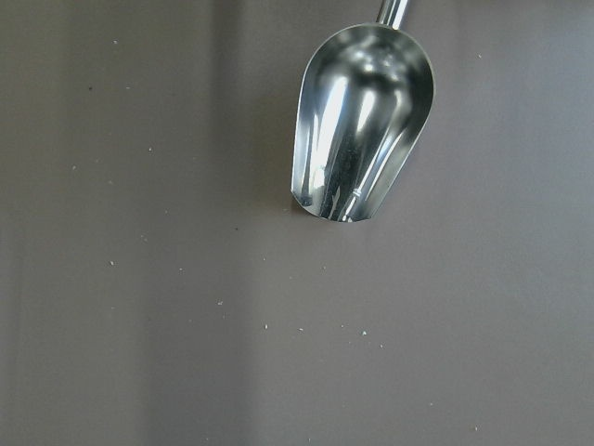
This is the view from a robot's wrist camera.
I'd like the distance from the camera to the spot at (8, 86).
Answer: roughly 35.5cm
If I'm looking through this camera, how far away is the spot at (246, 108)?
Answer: roughly 35.4cm
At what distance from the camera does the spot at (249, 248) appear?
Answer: roughly 35.4cm
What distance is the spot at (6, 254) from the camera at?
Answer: roughly 35.6cm
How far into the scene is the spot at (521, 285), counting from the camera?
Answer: roughly 35.3cm
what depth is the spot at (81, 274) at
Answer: roughly 35.5cm
